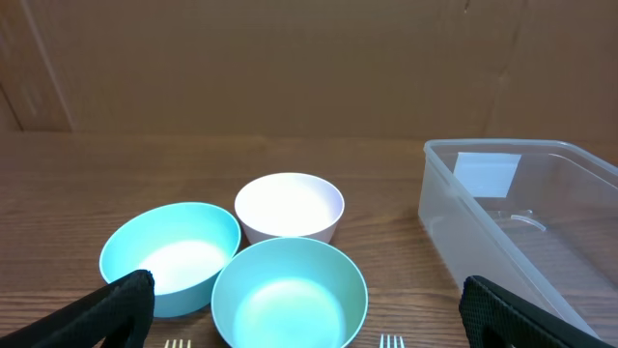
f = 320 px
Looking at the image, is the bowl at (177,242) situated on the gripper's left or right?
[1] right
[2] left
2
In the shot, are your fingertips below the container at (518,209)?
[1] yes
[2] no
1
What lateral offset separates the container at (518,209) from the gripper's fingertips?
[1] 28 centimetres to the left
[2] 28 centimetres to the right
2
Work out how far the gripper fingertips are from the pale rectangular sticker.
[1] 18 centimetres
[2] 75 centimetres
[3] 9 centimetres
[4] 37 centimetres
4
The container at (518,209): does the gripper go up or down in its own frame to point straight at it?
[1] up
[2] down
2
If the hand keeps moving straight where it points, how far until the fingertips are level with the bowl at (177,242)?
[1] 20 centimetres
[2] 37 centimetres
1
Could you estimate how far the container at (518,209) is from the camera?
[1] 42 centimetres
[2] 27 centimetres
1
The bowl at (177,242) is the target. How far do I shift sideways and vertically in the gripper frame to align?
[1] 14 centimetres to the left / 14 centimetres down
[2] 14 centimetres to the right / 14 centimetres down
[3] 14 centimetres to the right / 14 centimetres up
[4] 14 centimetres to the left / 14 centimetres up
1
